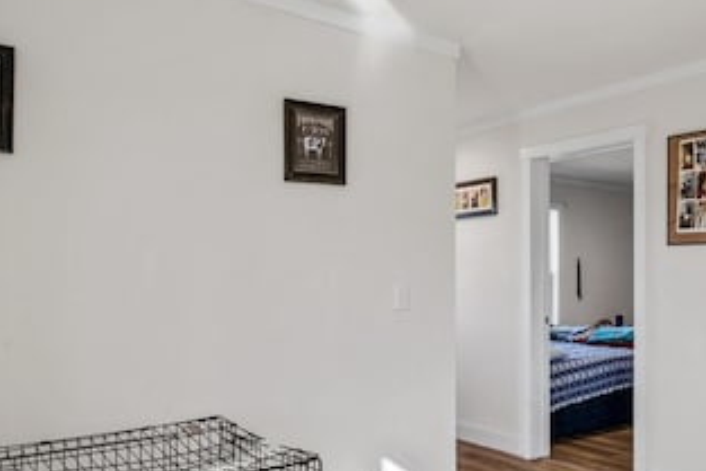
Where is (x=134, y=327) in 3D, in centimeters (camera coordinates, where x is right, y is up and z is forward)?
(-73, -32, 250)

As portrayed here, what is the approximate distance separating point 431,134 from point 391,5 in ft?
1.99

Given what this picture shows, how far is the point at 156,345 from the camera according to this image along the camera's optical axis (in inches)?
99.7

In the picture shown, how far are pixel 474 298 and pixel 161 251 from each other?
2.75 meters

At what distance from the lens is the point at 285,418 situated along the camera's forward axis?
9.12 feet

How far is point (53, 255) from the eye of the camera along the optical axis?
2.38m

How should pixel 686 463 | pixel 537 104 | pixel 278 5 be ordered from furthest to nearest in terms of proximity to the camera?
pixel 537 104 → pixel 686 463 → pixel 278 5

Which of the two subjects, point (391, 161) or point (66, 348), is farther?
point (391, 161)

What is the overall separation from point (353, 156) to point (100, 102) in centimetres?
100

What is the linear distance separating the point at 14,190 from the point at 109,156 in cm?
31

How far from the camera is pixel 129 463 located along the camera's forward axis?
240cm

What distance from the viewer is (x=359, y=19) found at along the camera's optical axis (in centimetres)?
308

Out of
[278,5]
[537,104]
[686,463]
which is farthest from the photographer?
[537,104]

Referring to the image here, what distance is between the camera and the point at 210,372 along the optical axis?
8.64 feet

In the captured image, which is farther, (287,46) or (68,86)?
(287,46)

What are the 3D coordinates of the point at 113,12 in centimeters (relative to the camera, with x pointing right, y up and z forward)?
(-78, 74, 255)

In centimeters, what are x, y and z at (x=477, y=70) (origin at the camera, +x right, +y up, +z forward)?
(66, 85, 375)

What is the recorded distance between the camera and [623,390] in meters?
5.30

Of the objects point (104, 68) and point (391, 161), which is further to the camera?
point (391, 161)

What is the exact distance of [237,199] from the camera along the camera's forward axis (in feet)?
8.98

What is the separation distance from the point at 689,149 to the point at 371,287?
71.6 inches

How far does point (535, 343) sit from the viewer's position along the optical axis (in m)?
4.40

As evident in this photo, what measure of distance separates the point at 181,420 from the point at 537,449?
8.76ft
